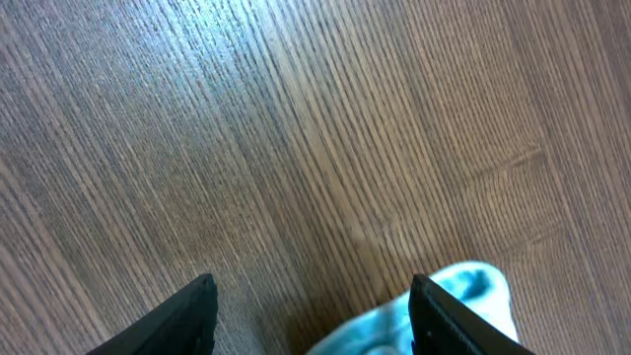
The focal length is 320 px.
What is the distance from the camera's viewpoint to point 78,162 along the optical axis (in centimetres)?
10.2

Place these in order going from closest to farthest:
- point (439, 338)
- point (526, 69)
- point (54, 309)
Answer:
point (439, 338) → point (54, 309) → point (526, 69)

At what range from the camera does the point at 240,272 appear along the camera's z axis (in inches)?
4.53

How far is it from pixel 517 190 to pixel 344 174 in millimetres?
78

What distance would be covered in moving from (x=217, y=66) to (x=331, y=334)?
10.7cm

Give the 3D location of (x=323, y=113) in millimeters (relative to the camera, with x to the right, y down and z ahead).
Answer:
(3, -24, 117)

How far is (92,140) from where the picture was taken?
0.337 feet

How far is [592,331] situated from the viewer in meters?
0.149

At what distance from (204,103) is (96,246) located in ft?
0.195

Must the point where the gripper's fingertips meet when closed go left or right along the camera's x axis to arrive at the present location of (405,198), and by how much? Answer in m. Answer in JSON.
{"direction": "right", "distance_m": 0.036}

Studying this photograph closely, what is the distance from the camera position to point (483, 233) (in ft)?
0.441

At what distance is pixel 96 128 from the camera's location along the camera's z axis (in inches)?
4.05

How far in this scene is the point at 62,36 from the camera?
0.326 ft

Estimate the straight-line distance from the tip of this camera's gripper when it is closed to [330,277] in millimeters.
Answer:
28

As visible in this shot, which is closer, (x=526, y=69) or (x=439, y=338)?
(x=439, y=338)

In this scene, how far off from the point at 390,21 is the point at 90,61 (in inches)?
4.13

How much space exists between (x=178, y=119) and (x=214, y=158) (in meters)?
0.017

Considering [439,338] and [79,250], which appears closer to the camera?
[439,338]

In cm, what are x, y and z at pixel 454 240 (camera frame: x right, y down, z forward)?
(5.7, 2.5, 13.2)

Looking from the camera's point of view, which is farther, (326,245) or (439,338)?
(326,245)

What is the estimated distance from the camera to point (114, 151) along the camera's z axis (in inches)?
4.11

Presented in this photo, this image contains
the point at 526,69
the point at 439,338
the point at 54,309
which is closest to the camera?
the point at 439,338

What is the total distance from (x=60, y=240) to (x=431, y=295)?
114 mm

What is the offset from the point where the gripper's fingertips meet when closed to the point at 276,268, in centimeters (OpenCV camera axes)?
(-1.4, -0.1, 2.2)

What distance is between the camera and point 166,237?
109mm

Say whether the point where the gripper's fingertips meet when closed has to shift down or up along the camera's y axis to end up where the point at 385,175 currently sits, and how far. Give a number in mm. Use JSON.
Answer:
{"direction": "up", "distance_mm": 35}

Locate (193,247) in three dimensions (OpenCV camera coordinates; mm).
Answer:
(-43, 24, 111)
